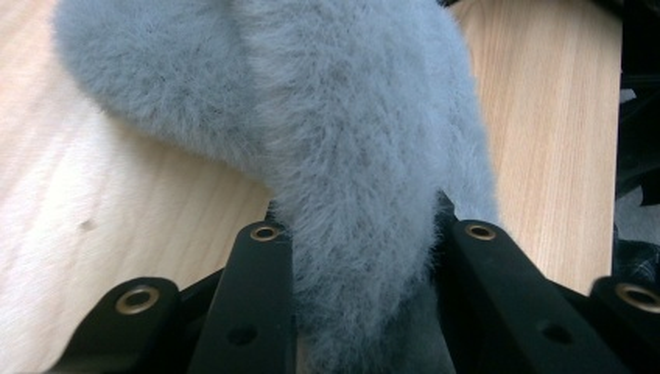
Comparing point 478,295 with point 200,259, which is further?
point 200,259

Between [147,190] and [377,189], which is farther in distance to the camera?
[147,190]

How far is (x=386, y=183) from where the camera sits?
7.8 centimetres

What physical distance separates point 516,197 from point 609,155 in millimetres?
87

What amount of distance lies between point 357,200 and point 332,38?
0.124ft

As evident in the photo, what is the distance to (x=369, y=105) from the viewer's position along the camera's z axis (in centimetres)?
7.9

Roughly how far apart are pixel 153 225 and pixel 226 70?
0.197 ft

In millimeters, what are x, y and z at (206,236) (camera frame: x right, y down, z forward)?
(-45, 18, 123)

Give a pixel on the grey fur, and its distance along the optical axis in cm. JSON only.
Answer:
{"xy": [358, 257], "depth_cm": 7.6}

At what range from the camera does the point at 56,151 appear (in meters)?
0.12

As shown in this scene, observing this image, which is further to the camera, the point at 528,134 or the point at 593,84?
the point at 593,84

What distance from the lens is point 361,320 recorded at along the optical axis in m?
0.07

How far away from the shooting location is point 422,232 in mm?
79

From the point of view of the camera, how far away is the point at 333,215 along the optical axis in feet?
0.25

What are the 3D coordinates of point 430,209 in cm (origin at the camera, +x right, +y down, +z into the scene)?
(2.4, 0.5, 8.2)

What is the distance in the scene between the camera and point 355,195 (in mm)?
77

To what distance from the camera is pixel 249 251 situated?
71mm
